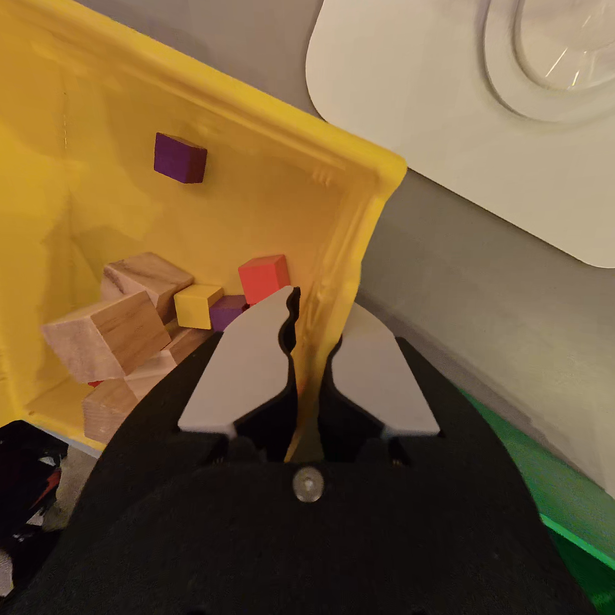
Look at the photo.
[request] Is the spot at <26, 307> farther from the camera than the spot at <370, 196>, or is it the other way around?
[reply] the spot at <26, 307>
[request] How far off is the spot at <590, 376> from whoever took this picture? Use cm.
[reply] 18.0 cm
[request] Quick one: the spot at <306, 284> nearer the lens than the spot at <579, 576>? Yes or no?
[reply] yes
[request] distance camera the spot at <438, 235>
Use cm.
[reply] 16.5 cm
